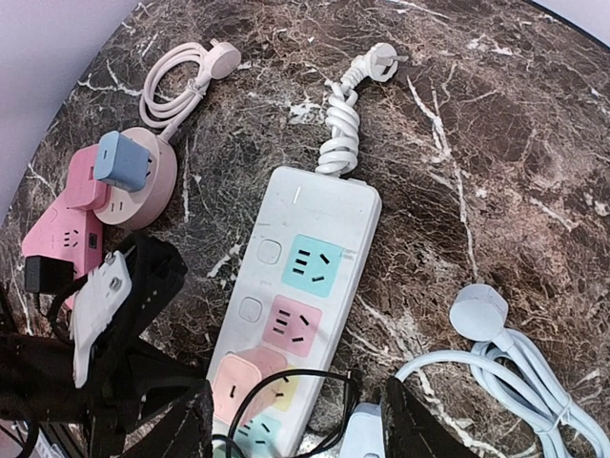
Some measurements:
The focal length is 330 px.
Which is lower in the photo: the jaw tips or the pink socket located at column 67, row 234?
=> The jaw tips.
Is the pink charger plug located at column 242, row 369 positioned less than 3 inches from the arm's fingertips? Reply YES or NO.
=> NO.
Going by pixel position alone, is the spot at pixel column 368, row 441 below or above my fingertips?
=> Below.
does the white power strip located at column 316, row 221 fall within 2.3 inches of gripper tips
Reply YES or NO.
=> NO.
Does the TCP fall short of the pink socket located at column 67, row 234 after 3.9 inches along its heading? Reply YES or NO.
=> YES.
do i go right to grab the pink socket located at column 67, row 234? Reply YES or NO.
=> NO.
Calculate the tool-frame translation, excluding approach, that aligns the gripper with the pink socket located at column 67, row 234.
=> 9.7 inches to the left / 1.7 inches down.
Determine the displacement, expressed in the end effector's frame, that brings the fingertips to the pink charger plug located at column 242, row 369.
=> 1.3 inches to the left / 2.6 inches down / 2.5 inches forward.
